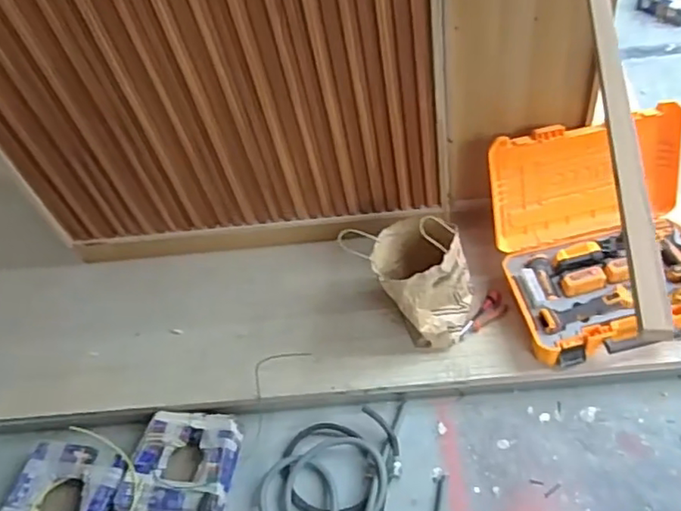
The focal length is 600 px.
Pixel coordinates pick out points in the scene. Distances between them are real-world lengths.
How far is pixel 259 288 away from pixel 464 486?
81.9 cm

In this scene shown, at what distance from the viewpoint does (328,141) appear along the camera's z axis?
166.3 centimetres

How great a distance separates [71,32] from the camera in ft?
4.835

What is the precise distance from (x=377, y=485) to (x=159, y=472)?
0.562 metres

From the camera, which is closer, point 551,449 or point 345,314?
point 551,449

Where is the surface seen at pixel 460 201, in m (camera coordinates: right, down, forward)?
(0.365, -0.161, 1.770)

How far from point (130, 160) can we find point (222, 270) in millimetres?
403

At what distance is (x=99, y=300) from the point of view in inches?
76.45

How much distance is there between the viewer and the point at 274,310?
5.848 ft

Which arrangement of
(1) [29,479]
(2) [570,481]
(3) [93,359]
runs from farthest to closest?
(3) [93,359]
(1) [29,479]
(2) [570,481]

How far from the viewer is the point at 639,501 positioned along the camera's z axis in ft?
4.395

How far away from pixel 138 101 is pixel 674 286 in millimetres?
1473

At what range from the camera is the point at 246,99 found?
1562 millimetres

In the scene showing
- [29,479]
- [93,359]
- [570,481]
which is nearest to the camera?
[570,481]

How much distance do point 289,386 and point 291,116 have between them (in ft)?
2.368

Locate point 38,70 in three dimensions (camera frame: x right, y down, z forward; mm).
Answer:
(-730, -451, 1590)

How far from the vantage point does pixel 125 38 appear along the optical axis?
4.843ft

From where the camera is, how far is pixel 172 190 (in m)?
1.799

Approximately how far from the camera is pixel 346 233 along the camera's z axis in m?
1.599

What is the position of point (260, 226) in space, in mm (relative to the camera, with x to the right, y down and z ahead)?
(-236, -88, 1898)

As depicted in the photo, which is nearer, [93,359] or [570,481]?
[570,481]

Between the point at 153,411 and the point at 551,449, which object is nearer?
the point at 551,449

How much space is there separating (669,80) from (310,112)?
4.816ft
